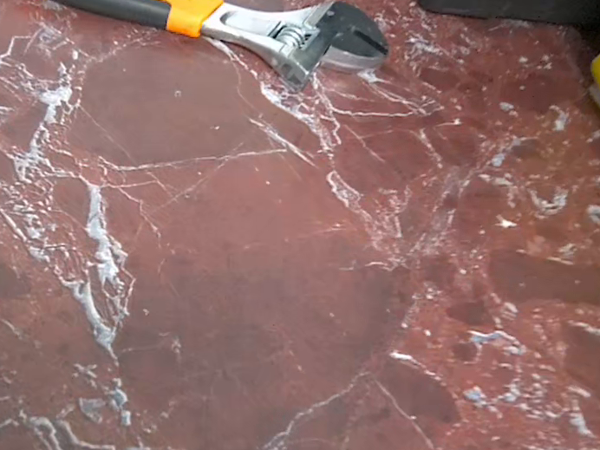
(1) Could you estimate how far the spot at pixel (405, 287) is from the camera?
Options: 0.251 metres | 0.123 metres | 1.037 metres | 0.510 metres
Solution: 0.251 metres
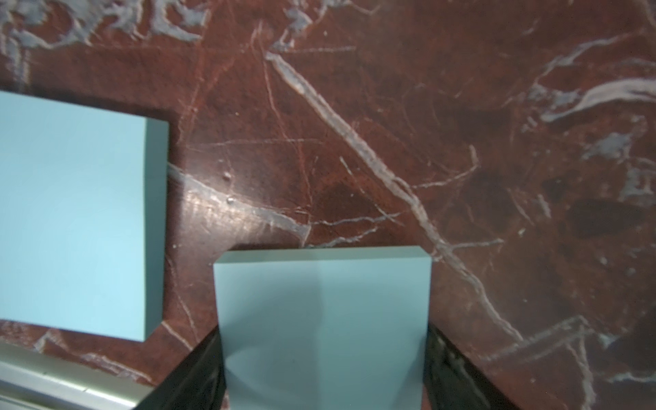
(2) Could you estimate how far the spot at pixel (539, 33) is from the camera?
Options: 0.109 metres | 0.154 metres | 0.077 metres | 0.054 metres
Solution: 0.077 metres
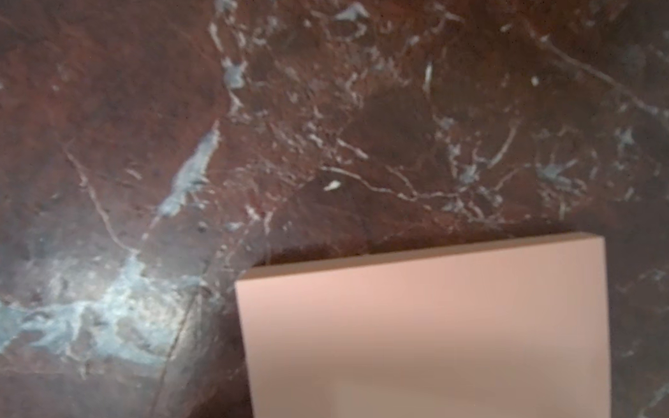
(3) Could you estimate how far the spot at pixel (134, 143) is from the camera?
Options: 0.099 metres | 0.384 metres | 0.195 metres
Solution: 0.099 metres
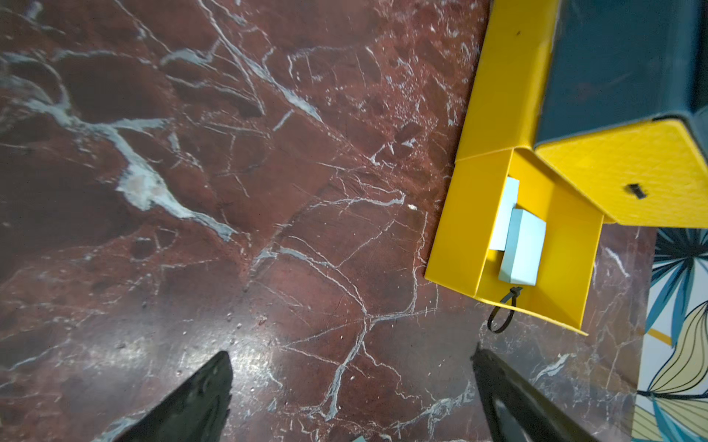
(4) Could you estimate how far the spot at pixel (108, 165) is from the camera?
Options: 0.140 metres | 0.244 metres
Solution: 0.140 metres
